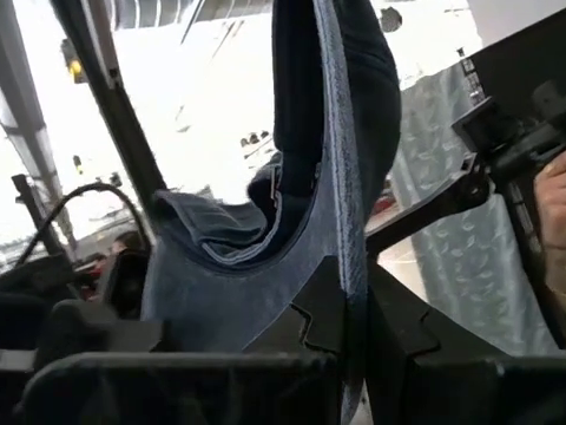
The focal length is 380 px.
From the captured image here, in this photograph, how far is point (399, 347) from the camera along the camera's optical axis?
0.063m

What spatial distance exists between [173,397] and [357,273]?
0.055 meters

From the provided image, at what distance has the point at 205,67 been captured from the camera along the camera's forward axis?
2924 mm

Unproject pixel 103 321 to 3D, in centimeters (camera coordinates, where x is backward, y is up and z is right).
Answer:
(-21.0, -5.8, -9.4)

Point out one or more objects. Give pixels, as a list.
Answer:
- denim hat (341, 255)

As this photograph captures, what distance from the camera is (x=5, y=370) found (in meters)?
0.194

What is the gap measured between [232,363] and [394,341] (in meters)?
0.040

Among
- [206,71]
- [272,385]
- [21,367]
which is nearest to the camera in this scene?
[272,385]

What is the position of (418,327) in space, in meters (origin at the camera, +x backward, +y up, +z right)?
(-0.065, -0.020, 0.024)

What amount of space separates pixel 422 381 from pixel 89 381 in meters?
0.044

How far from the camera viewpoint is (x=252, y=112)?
2.972 meters

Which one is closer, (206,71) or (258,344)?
(258,344)

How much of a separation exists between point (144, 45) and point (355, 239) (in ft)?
10.291

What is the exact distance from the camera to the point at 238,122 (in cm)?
296.2

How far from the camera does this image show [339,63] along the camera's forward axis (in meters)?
0.093

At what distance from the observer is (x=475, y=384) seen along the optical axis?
4.0cm

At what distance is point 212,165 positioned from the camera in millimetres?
2943

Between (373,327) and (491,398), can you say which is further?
(373,327)
